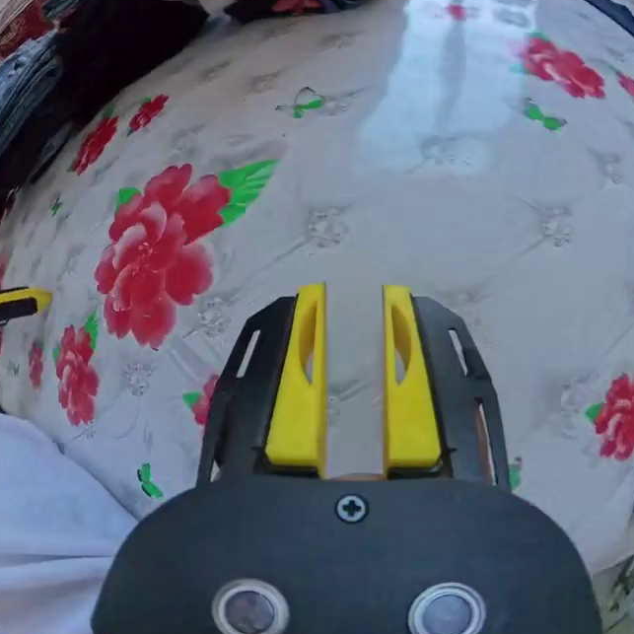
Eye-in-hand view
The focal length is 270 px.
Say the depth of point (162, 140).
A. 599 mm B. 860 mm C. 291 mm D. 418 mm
C

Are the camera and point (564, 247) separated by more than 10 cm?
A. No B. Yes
B

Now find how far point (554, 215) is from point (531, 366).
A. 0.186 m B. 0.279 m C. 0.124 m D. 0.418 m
C

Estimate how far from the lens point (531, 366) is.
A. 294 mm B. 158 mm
B

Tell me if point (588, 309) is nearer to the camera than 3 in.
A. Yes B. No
B

